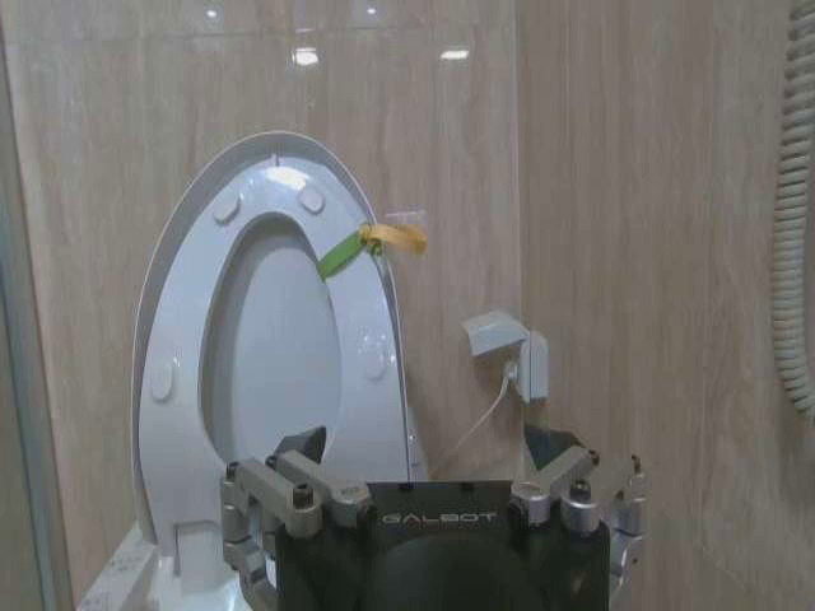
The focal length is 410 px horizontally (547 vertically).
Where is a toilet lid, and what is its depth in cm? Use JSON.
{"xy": [256, 353], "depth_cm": 63.3}
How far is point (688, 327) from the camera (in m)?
0.43
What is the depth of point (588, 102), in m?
0.61
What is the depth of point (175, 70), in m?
0.84
